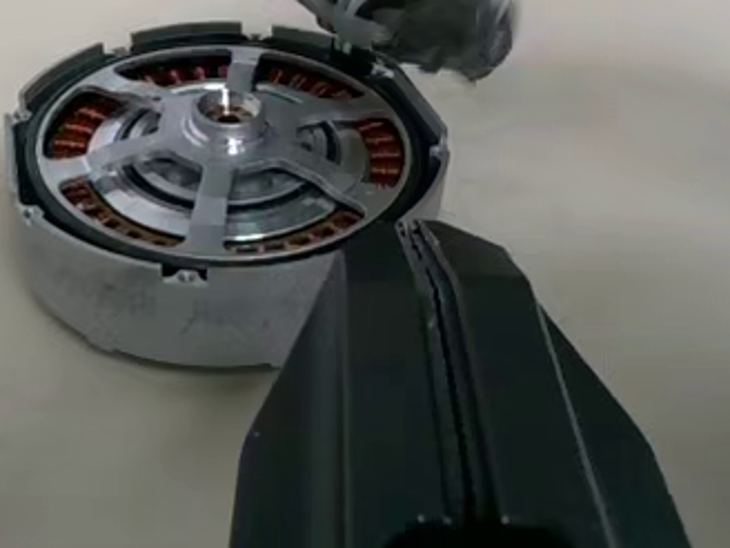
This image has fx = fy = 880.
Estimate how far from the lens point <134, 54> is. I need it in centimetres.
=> About 20.0 centimetres.
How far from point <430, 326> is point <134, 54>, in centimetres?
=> About 15.0 centimetres.
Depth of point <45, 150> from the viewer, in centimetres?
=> About 17.8 centimetres.
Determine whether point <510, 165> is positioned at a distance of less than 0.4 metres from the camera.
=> Yes.
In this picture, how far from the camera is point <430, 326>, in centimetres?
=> About 7.4 centimetres.
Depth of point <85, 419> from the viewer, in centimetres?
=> About 15.8 centimetres.
